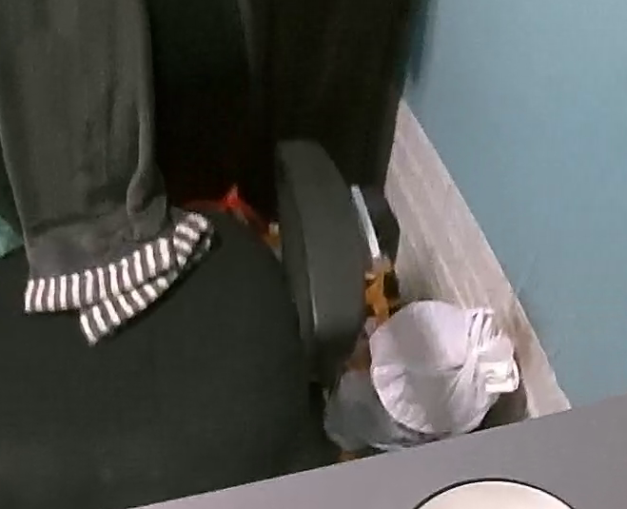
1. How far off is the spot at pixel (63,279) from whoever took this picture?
27.0 inches.
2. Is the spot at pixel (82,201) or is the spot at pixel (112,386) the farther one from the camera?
The spot at pixel (82,201).
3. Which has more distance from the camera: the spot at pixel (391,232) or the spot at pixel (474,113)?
The spot at pixel (391,232).
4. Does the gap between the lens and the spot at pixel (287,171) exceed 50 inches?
No.
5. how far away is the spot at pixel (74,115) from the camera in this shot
25.5 inches.
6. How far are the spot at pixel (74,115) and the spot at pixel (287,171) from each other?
10.9 inches.
